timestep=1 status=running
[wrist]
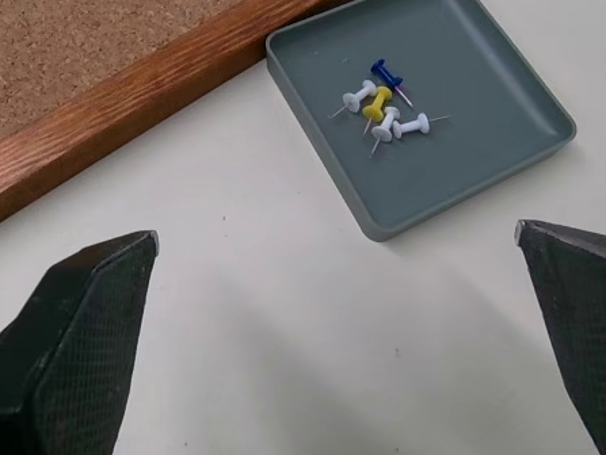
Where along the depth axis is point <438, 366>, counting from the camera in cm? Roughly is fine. 17
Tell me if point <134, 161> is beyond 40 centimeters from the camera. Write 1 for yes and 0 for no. 0
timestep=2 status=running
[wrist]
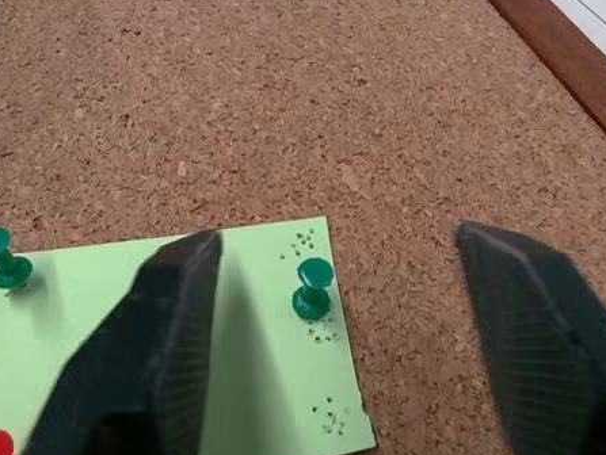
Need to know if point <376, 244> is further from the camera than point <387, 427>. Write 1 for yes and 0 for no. 1
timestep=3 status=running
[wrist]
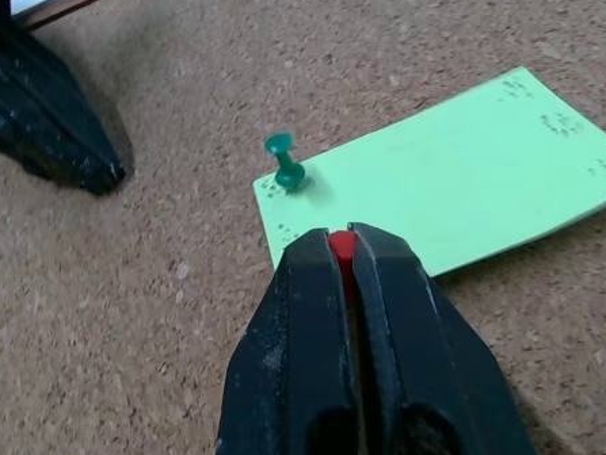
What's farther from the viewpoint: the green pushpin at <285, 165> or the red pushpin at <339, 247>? green pushpin
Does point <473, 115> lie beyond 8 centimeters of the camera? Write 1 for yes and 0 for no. 1
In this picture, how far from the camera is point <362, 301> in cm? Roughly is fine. 8
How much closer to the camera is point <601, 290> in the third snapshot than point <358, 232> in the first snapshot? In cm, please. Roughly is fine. 8
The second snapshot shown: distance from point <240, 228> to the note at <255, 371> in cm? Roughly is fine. 3
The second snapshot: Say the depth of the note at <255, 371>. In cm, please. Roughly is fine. 10
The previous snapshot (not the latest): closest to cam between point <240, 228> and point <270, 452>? point <270, 452>
